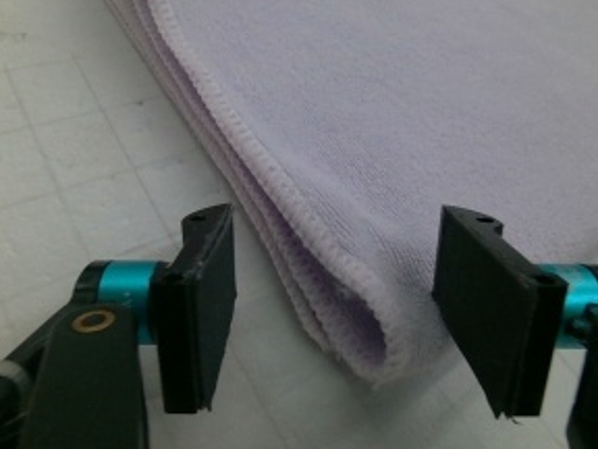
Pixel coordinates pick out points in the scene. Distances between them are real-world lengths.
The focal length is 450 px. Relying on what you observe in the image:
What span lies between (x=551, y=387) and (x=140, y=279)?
108 mm

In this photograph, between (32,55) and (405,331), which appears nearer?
(405,331)

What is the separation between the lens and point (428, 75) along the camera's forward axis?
18.5cm

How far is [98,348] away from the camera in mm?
62

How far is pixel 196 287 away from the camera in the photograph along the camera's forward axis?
6.9 centimetres

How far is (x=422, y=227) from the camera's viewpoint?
0.125 meters

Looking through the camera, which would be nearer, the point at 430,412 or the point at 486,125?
the point at 430,412

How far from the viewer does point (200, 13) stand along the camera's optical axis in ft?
0.519

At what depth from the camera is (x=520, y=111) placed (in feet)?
0.625

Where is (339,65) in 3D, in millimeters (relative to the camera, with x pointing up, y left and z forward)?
(60, -15, 170)

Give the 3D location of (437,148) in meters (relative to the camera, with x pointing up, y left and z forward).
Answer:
(0.027, -0.049, 0.161)

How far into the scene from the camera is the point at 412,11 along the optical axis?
21.0 cm

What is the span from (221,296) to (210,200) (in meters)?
0.047

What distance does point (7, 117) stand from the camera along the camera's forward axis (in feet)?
0.403

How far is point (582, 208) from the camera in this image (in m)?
0.164

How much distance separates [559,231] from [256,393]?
113mm

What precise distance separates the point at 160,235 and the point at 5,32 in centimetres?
8.9

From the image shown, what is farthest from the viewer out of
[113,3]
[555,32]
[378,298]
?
[555,32]

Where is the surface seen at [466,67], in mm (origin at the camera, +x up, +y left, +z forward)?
(69, -73, 197)

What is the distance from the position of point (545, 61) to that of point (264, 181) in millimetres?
192

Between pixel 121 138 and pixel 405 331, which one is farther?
pixel 121 138

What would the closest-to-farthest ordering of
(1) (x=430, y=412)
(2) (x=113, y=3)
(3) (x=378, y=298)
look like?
(3) (x=378, y=298) < (1) (x=430, y=412) < (2) (x=113, y=3)

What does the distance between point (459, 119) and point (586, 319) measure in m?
0.116
